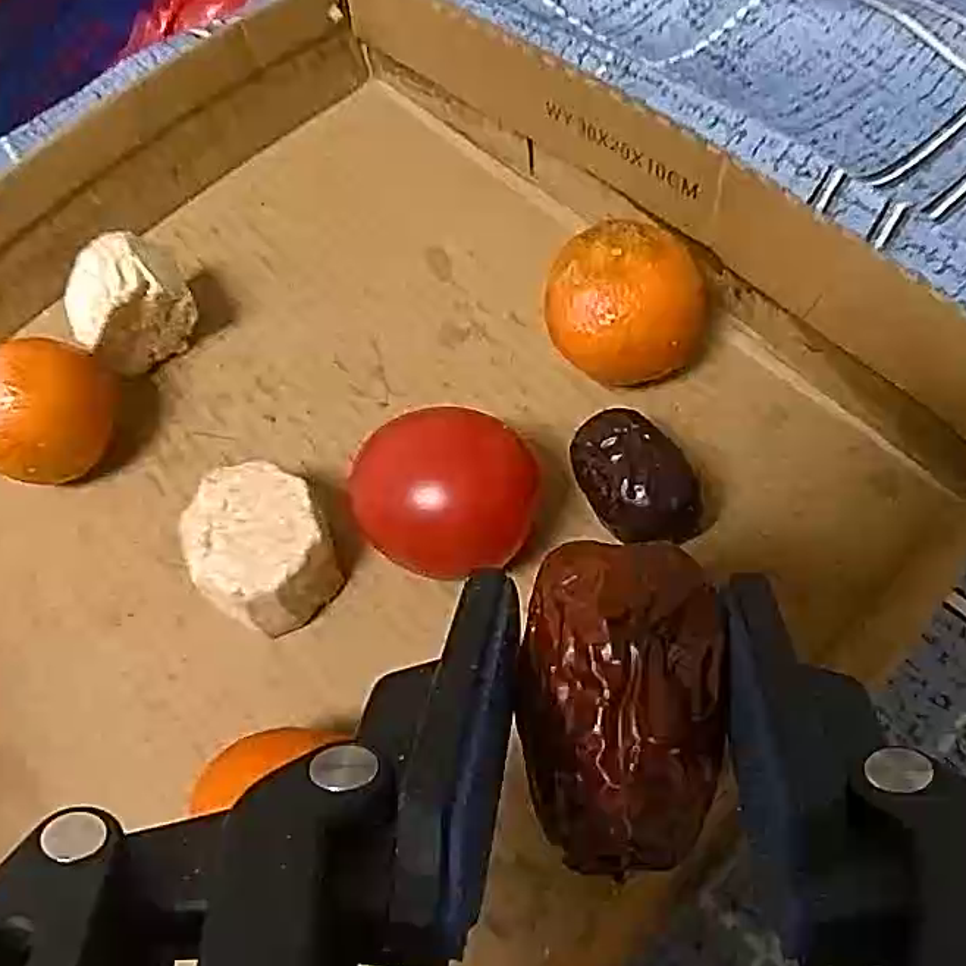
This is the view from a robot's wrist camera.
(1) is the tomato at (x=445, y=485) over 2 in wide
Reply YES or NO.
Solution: NO
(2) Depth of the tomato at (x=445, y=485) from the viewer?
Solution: 5.6 in
